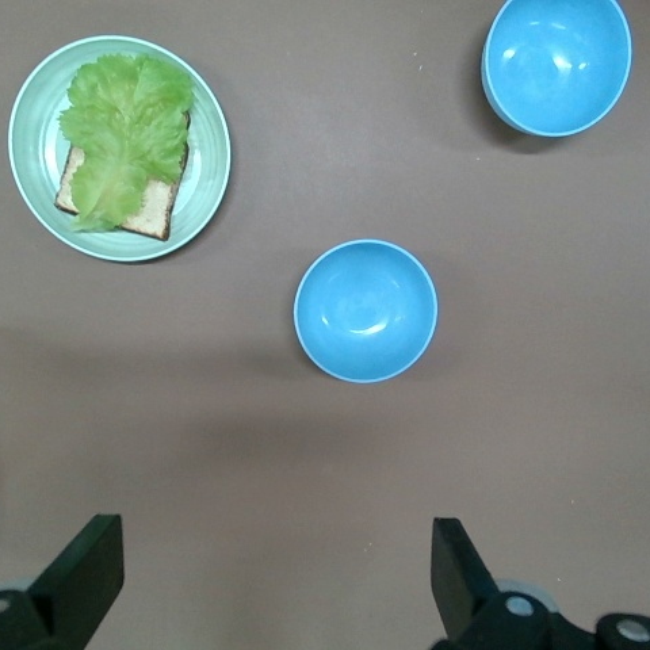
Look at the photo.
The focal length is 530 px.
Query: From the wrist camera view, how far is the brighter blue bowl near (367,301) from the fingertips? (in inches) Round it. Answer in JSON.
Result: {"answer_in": 15}
